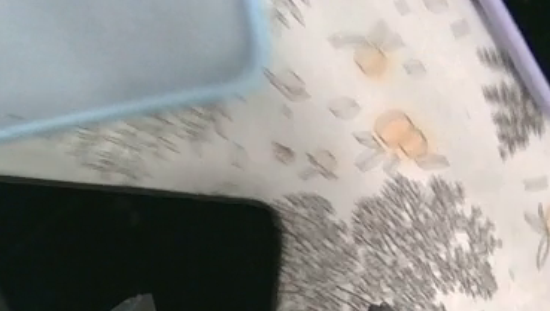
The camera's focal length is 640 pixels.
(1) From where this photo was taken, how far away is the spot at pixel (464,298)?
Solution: about 20.6 cm
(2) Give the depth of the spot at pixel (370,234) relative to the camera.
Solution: about 21.1 cm
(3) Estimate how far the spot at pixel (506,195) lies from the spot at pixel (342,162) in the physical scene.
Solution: about 5.3 cm
